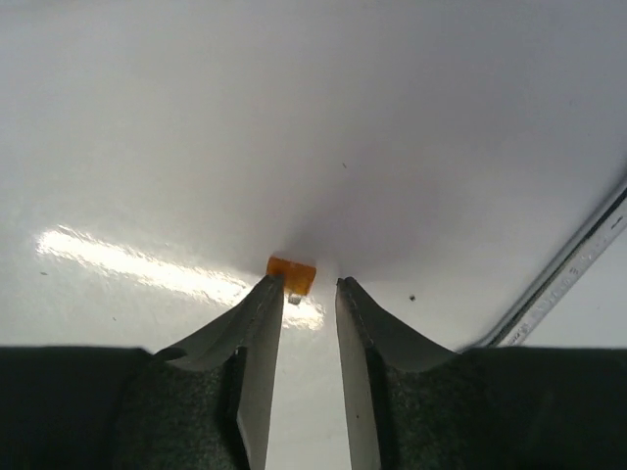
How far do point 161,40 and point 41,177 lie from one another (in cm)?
6.5

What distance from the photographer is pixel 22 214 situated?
140mm

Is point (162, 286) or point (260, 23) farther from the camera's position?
point (162, 286)

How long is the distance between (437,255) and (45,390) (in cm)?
14.2

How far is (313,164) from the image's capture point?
138 mm

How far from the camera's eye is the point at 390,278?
0.158 meters

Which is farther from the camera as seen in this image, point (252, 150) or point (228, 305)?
point (228, 305)

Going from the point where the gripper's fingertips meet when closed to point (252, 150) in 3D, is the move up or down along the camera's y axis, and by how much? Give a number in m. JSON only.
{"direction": "up", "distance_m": 0.048}

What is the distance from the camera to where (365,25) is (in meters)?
0.121

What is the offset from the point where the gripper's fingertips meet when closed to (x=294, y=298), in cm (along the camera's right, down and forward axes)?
(-0.3, 0.7, 1.1)

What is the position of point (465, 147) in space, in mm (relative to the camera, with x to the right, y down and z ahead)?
(54, -32, 138)

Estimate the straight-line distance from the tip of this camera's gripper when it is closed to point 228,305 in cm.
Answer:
3.4

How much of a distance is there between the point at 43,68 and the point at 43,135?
0.071 feet

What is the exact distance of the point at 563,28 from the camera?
0.123 m

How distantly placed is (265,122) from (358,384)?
0.089m

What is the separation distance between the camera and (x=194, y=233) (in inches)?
5.75

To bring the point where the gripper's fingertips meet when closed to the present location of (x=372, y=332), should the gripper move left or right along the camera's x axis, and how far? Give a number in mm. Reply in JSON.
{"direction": "right", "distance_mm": 19}

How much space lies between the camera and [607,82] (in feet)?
0.429

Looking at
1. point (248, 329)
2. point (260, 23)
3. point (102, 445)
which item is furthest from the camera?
point (260, 23)

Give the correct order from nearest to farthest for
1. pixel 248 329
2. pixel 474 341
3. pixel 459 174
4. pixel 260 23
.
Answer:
pixel 248 329
pixel 260 23
pixel 459 174
pixel 474 341

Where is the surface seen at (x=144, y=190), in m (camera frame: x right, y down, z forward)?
(-0.062, -0.017, 0.138)

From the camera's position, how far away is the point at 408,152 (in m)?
0.137

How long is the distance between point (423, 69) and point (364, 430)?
0.360 feet

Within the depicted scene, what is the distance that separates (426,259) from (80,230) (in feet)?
0.439

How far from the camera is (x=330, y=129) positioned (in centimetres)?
13.3

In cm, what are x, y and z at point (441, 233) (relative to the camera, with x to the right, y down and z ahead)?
(4.9, -0.2, 15.1)

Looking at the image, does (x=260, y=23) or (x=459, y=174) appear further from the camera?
(x=459, y=174)
